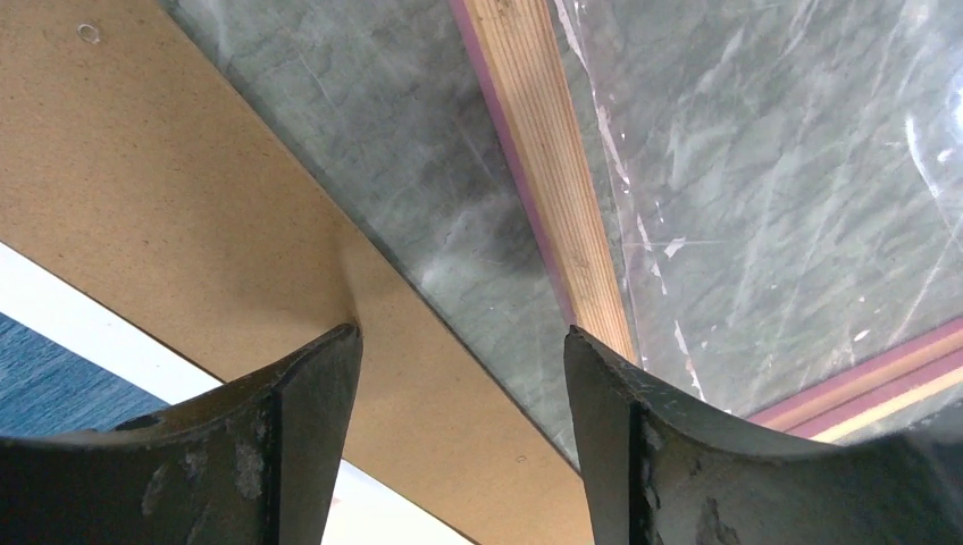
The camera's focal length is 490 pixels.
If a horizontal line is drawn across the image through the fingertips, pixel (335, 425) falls below it.
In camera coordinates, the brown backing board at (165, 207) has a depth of 11.9 centimeters.
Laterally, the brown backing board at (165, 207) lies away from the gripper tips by 7.1 centimeters left.
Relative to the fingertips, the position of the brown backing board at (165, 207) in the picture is higher.
